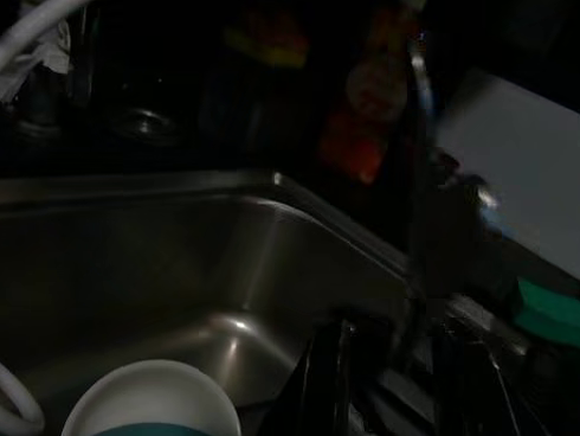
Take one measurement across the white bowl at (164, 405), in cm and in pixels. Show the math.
Actual size ≈ 12.9 cm
Opposite edges: (73, 408), (232, 404)
Size in the image = √((232 − 73)² + (408 − 404)²) = 159 px
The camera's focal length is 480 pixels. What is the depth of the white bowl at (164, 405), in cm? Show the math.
Distance from the camera = focal length × actual size / size in the image = 480 × 12.9 / 159 = 38.9 cm
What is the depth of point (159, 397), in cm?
42.8
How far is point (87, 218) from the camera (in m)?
0.40
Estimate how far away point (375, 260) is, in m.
0.55
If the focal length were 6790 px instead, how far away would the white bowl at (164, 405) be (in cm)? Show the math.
Distance from the camera = focal length × actual size / size in the image = 6790 × 12.9 / 159 = 550.9 cm
